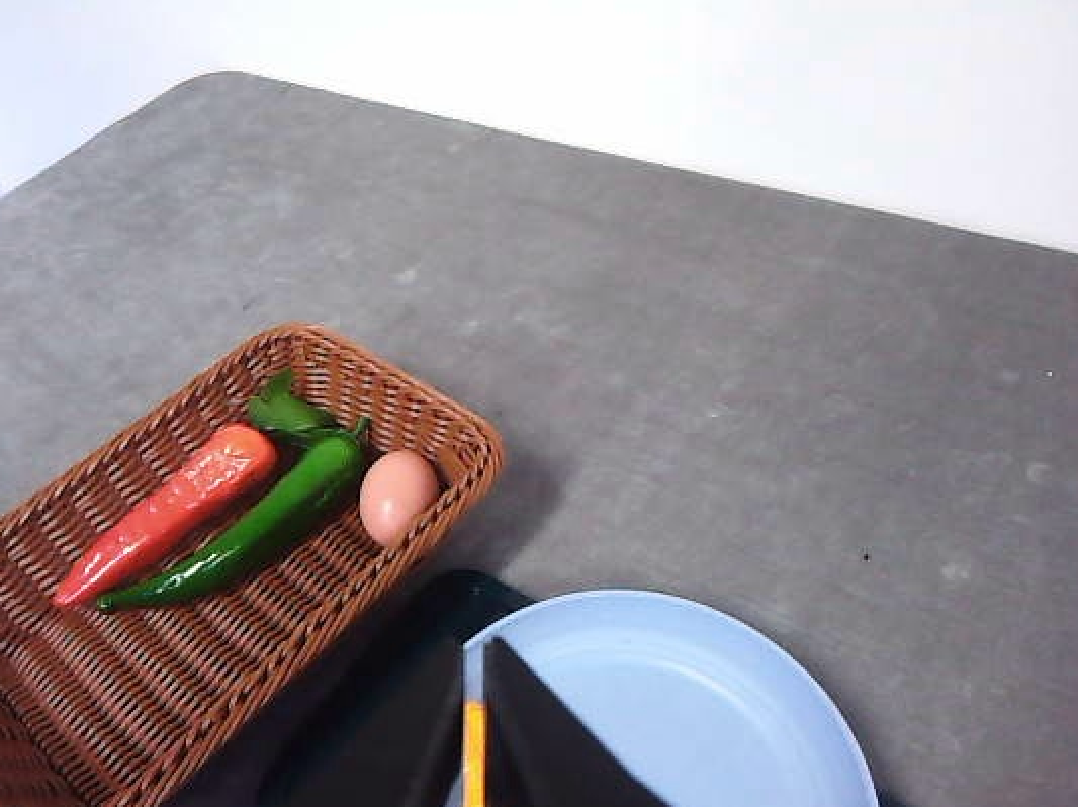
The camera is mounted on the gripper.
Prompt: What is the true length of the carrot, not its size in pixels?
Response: 13.5 cm

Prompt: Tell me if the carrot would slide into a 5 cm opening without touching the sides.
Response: yes

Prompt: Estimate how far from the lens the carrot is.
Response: 49.3 cm

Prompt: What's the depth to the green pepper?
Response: 47.7 cm

